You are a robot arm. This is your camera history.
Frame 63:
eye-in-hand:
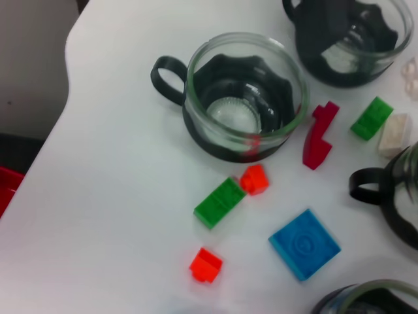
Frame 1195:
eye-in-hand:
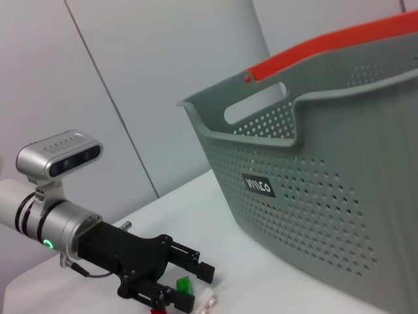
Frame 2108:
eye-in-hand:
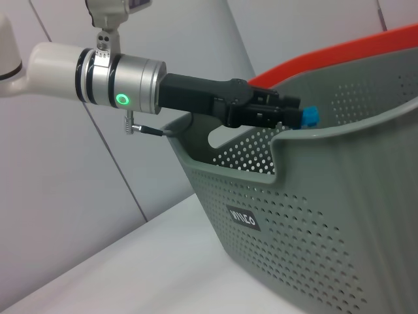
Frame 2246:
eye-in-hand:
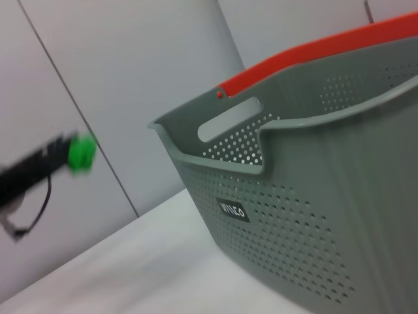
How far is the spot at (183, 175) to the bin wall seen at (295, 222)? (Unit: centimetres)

roughly 19.5cm

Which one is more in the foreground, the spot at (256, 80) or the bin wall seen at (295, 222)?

the bin wall seen at (295, 222)

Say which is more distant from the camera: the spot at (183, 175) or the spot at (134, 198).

the spot at (134, 198)

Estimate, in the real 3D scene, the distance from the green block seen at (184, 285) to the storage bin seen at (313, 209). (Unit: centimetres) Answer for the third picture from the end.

roughly 20.3cm

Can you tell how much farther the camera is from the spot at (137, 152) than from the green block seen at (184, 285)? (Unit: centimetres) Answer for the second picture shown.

roughly 34.5cm

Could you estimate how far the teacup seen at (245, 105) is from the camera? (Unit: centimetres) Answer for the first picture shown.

roughly 28.3cm

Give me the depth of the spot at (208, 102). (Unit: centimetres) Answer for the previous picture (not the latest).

roughly 41.6cm

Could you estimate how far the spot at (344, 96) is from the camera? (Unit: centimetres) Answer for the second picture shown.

roughly 23.3cm

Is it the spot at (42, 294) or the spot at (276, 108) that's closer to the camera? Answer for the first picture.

the spot at (42, 294)

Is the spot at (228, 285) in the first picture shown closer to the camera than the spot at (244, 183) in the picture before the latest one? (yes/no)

yes

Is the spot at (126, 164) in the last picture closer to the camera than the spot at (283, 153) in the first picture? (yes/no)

no

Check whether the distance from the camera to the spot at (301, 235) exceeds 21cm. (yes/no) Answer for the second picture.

yes

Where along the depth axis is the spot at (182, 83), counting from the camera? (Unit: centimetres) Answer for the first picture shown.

roughly 28.5cm

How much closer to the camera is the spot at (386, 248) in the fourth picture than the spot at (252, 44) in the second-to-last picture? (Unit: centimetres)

54.9cm

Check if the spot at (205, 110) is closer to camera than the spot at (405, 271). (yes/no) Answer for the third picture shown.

no

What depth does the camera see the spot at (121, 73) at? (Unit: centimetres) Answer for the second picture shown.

roughly 76.7cm

